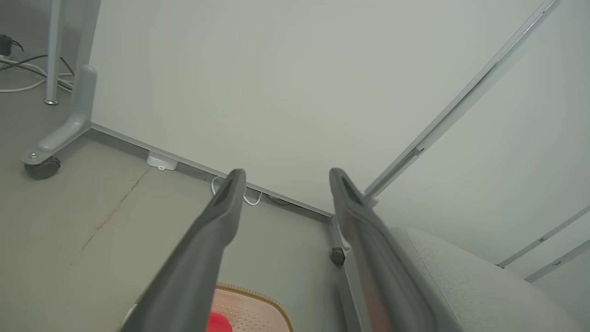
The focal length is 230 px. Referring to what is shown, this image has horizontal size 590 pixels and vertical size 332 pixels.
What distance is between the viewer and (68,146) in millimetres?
631

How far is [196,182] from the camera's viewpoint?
79.9cm

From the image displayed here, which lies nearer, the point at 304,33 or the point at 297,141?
the point at 304,33

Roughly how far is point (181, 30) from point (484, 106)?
3.120 feet

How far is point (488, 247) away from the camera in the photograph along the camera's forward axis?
1.227 metres

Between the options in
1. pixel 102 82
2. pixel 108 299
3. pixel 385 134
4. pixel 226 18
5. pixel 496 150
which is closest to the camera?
pixel 108 299

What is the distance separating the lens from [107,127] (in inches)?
26.04

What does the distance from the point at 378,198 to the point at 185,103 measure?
0.801m

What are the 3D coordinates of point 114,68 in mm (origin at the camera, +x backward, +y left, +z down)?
(-575, 477, -239)

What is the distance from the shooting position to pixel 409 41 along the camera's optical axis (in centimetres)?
60.9

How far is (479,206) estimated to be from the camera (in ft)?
3.345

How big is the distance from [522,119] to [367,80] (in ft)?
2.040

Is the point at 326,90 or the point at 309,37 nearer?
the point at 309,37

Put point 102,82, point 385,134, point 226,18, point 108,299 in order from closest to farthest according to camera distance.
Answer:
point 108,299, point 226,18, point 102,82, point 385,134

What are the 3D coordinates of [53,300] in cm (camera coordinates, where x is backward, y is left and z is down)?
(-38.4, 44.8, 26.3)

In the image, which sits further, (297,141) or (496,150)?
(496,150)

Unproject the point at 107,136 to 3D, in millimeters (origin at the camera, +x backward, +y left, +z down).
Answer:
(-738, 630, -77)

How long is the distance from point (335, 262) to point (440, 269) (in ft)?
1.376

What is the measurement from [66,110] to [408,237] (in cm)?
115.6

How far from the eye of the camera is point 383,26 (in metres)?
0.583

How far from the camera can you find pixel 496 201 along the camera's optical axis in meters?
1.012

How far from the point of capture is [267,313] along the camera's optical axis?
0.456 meters

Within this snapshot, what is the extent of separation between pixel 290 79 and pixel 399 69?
321mm
